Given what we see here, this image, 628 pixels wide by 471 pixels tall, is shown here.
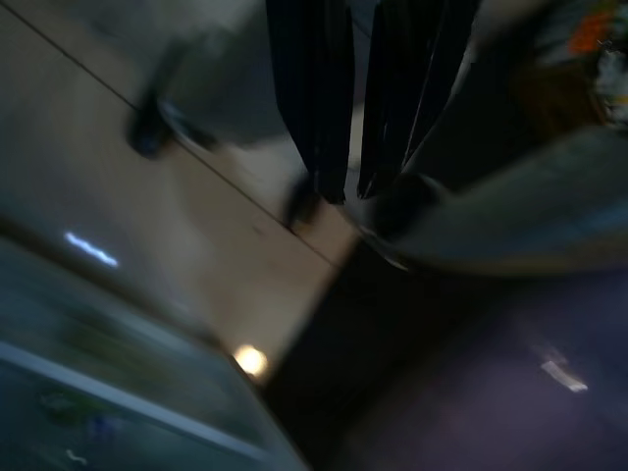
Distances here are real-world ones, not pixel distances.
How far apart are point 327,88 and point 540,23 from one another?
3.504 feet

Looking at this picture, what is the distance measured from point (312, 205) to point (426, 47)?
26.88 inches

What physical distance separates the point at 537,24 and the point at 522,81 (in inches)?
6.26

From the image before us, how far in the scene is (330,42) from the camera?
0.227ft

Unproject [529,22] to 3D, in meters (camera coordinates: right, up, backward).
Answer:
(0.493, 0.505, -0.882)

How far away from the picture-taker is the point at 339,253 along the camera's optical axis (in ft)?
2.599

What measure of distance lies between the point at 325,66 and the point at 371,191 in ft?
0.116

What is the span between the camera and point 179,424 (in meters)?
0.380

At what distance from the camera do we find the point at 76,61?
1.884 feet

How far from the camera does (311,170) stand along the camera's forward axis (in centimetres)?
8.8

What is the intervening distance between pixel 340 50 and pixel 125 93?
63.1cm

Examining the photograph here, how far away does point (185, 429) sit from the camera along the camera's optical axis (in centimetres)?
38.3

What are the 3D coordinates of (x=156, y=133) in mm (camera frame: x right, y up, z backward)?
(-251, 173, -617)

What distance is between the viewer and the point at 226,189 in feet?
2.264

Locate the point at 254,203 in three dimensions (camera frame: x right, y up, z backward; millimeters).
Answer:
(-109, 71, -714)

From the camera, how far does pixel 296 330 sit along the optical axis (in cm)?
79.1

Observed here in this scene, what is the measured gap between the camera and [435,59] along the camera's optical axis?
7.2cm
